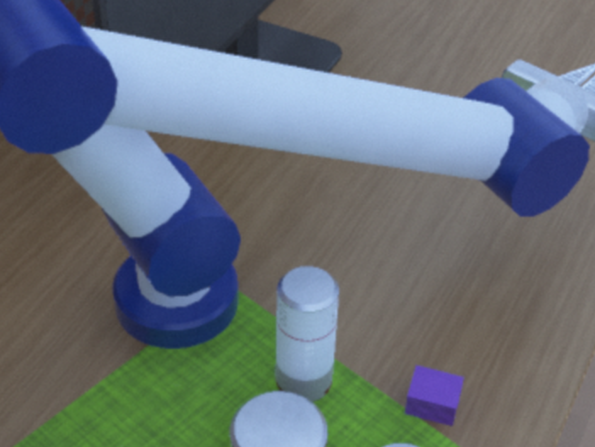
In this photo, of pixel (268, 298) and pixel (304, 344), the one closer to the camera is pixel (304, 344).
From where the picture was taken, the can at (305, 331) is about 89.5 cm away.
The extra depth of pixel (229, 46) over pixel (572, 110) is 25.9 cm.
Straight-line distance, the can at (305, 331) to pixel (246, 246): 24.1 cm.
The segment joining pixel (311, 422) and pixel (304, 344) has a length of 6.9 cm.
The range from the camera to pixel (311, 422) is 91.1 cm.
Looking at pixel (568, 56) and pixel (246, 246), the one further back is pixel (568, 56).
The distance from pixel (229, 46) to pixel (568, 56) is 45.6 cm.
